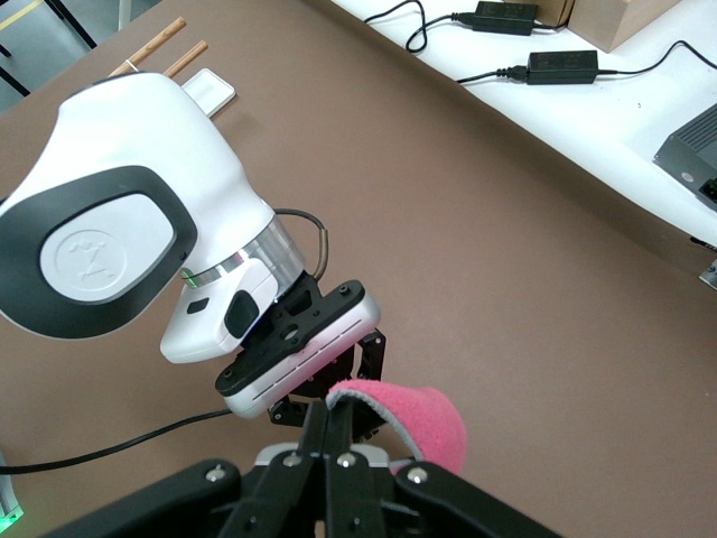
Seen from the camera, the rack seen at (188, 58) lies at a depth of eighty-one centimetres.
As the crow flies, point (133, 392) to the rack seen at (188, 58) is sixty-one centimetres.
The camera sees point (506, 213) at a depth of sixty-six centimetres.
From the viewpoint of this photo, point (133, 392) is sixty-four centimetres away.
In this image, the depth of point (664, 326) is roughly fifty-six centimetres.
The distance from the camera to point (629, 212) is sixty-three centimetres.
